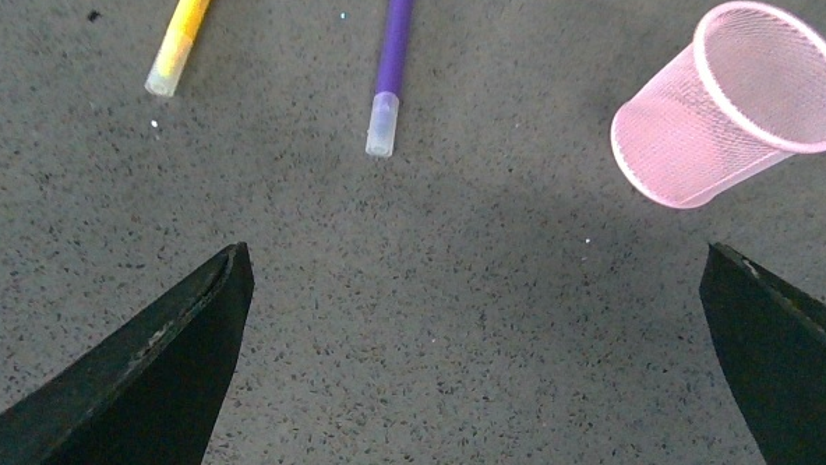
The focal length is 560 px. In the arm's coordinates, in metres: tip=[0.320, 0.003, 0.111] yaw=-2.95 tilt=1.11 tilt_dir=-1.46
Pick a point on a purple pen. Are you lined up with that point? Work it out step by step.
Purple pen: pixel (384, 113)
Spot straight below the gripper: (357, 413)
Gap right in the image ~ 0.001 m
Gap up in the image ~ 0.155 m
Image right, in the arm's axes = (cos(yaw), sin(yaw)) = (cos(-2.95), sin(-2.95)) = (-0.982, -0.190)
Image up, in the arm's axes = (-sin(yaw), cos(yaw)) = (0.190, -0.982)
Move = gap right * image right + gap up * image up = 0.001 * (-0.982, -0.190) + 0.155 * (0.190, -0.982) = (0.028, -0.152) m
New position = tip + move = (0.320, 0.003) + (0.028, -0.152) = (0.348, -0.149) m
Distance to move = sqrt(0.028**2 + (-0.152)**2) = 0.155 m
Lined up (within 0.02 m)? 0.155 >= 0.02, so no
